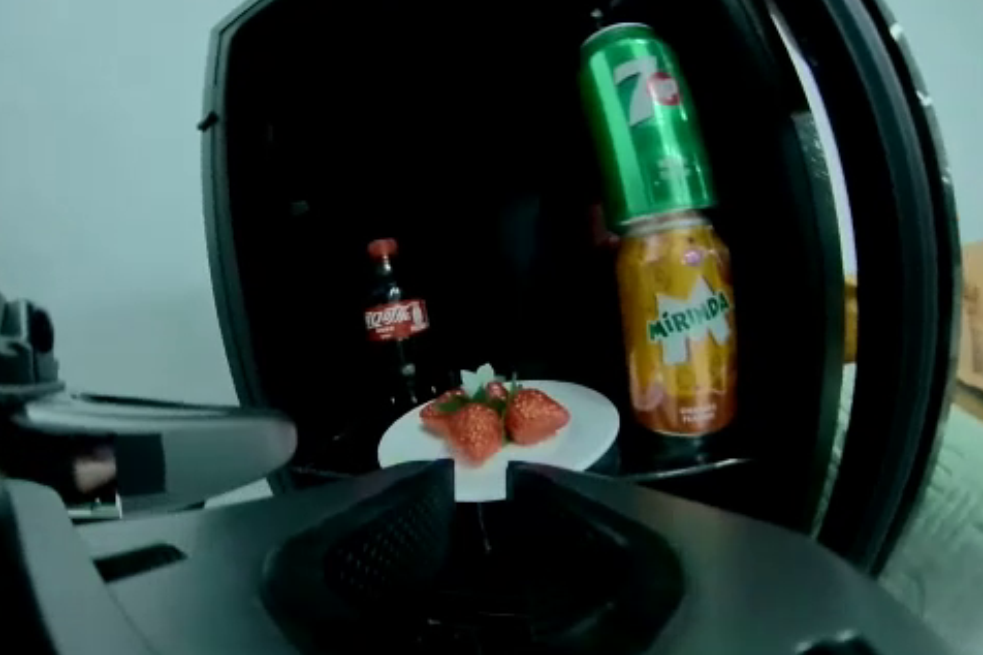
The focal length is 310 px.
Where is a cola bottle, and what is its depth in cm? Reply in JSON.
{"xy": [395, 319], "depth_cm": 26.6}
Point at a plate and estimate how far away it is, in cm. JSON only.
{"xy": [589, 432], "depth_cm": 15.9}
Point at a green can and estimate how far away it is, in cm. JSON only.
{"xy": [635, 94], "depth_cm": 12.3}
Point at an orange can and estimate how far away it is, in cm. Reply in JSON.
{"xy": [676, 286], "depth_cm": 13.1}
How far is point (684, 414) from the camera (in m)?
0.136
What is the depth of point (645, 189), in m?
0.133
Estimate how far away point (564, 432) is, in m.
0.164
